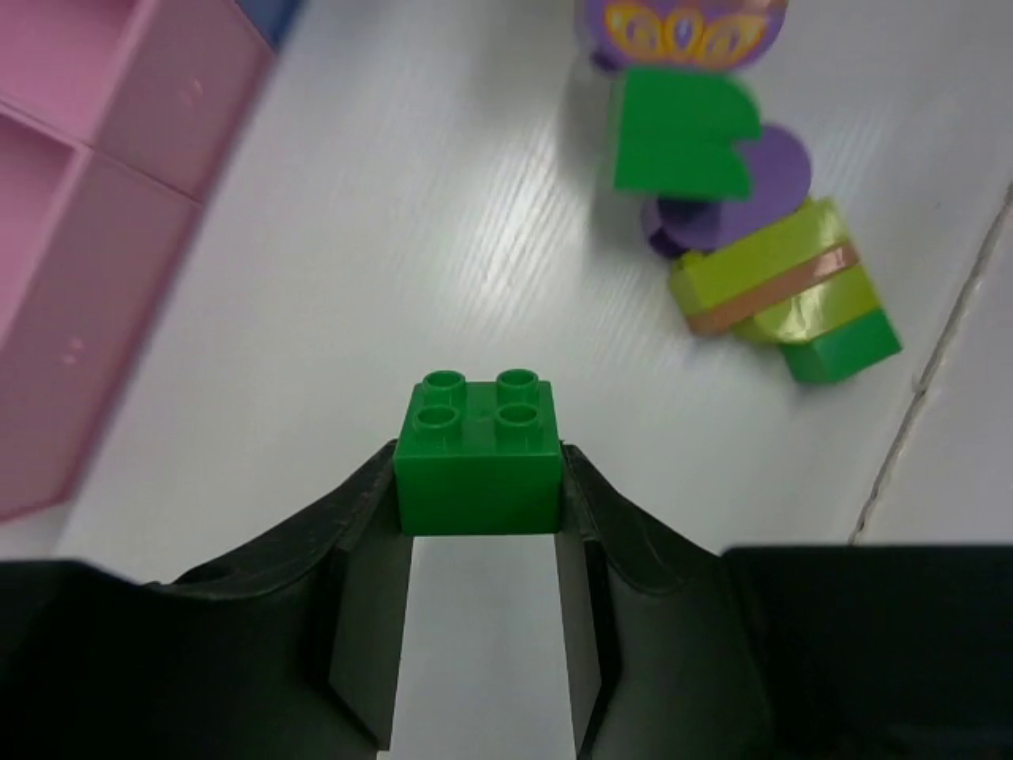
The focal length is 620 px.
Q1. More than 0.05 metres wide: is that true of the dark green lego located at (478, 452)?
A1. No.

